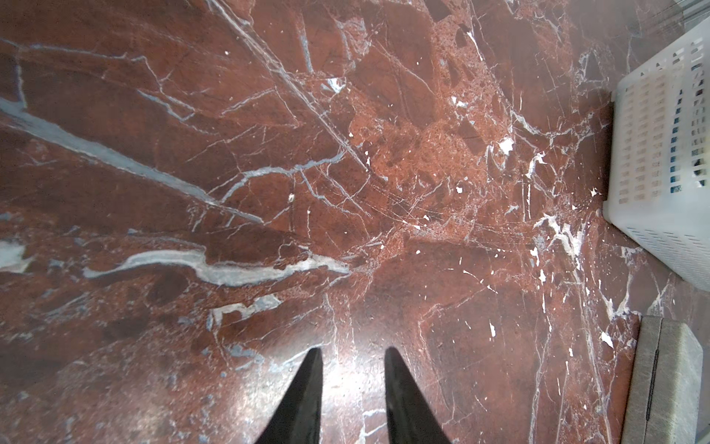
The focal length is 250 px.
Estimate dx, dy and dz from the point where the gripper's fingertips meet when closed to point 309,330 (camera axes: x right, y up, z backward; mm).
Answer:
(-25, -10, -53)

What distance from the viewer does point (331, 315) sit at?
0.154m

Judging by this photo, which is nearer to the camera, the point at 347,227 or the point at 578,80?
the point at 347,227

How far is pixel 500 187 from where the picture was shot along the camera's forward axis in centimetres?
22.9

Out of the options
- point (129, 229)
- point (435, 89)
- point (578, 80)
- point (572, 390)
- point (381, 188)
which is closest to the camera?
point (129, 229)

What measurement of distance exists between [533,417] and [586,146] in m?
0.286

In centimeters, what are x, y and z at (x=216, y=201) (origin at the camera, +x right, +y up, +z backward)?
(-7.4, 1.0, -13.3)

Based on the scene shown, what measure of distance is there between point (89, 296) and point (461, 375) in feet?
0.755

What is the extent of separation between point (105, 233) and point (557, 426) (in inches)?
14.58

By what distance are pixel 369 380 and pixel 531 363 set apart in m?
0.166

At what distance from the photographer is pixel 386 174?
0.586 ft

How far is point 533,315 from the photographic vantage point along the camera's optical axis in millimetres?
232

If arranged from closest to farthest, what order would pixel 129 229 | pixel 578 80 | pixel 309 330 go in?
pixel 129 229, pixel 309 330, pixel 578 80

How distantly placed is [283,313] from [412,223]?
0.344 ft

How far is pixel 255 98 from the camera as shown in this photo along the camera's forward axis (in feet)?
0.480

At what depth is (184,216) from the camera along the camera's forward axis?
0.127m

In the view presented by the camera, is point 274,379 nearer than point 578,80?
Yes

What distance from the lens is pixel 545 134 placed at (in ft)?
0.874

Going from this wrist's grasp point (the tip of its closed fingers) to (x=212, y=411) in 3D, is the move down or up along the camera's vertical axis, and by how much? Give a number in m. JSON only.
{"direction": "down", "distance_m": 0.039}

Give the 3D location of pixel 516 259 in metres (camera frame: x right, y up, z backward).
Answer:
(0.150, -0.033, -0.229)

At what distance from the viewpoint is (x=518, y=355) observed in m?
0.219

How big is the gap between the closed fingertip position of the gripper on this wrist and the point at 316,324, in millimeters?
60

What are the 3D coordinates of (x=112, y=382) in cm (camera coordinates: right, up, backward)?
(-10.7, -6.7, -11.1)

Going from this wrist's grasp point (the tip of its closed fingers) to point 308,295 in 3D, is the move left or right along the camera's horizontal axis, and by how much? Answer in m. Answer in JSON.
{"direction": "left", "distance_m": 0.026}

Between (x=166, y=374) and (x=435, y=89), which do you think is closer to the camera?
(x=166, y=374)

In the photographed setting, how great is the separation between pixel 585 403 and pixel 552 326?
0.296 ft

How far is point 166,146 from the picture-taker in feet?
0.415
